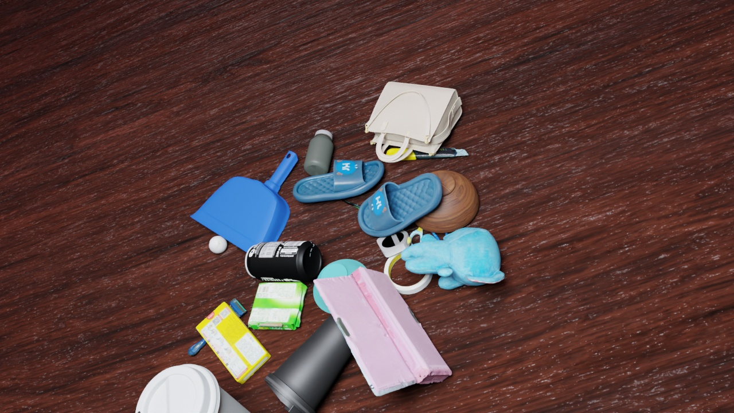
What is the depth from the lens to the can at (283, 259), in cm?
107.2
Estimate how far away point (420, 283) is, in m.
1.010
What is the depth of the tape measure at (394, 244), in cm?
105.4
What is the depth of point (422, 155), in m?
1.161
